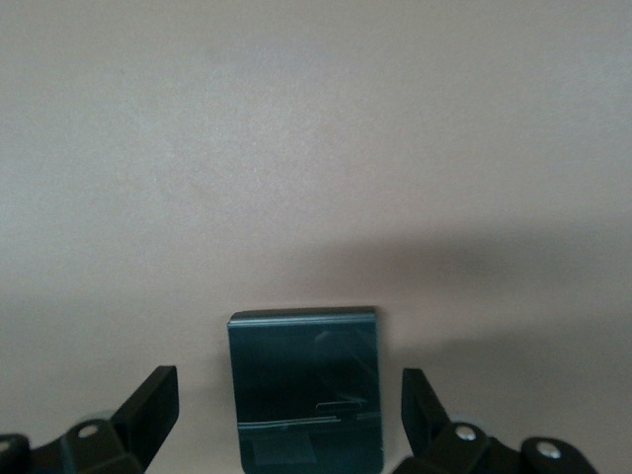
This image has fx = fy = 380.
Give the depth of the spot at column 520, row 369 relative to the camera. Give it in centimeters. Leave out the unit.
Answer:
19.0
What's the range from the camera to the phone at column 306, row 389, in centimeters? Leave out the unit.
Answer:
18.1
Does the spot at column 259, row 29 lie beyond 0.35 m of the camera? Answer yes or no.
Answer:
no
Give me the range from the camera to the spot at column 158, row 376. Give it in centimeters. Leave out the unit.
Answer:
13.7
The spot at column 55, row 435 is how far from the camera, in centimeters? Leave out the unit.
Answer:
21.4
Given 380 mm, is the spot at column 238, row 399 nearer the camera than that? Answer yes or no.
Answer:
yes
